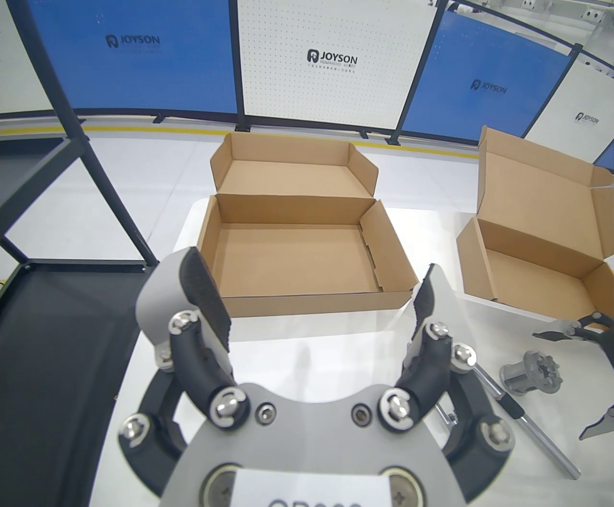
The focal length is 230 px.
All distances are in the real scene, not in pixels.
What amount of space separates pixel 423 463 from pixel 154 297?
0.318 feet

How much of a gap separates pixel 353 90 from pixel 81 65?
6.841 ft

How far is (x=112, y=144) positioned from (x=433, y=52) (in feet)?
8.42

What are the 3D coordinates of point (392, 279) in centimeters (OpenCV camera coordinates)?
(15.3, 4.2, 39.0)

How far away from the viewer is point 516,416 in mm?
285

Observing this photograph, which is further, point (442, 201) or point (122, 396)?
point (442, 201)

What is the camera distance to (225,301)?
29.7cm

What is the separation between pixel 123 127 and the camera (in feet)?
6.00

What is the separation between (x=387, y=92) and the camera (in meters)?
1.89

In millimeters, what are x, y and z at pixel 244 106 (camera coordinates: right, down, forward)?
(-492, -1241, 1880)

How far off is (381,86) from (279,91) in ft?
2.77

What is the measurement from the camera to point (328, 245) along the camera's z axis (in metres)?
0.47

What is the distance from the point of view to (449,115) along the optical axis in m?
2.04

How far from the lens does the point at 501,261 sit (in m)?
0.48

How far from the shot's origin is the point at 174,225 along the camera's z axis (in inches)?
48.32

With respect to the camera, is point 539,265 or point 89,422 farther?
point 539,265

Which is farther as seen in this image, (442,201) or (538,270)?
(442,201)

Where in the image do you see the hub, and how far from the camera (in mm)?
(530, 371), 273 mm
